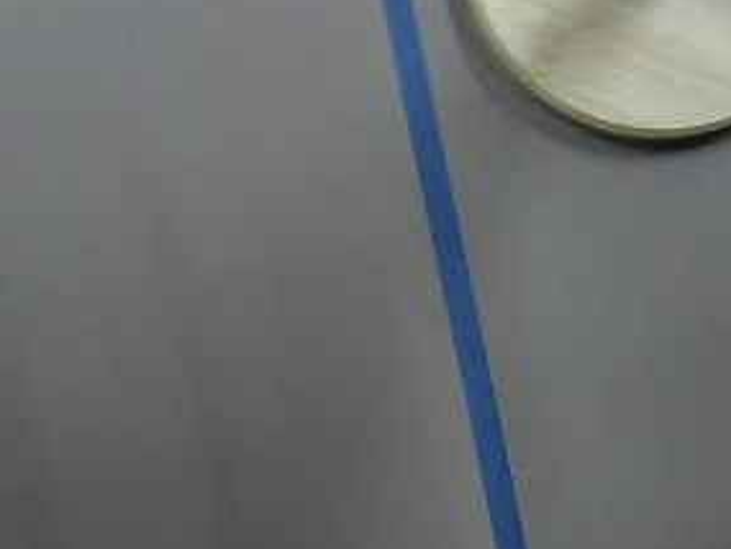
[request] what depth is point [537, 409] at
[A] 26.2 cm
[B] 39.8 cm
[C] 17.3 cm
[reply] B
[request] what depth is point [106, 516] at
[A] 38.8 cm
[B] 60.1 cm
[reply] A
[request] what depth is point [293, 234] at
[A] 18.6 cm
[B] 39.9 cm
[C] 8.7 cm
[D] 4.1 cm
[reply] B
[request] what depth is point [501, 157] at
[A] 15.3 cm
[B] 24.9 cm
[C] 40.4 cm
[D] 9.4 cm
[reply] C
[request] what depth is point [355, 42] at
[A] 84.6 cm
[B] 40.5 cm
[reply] B
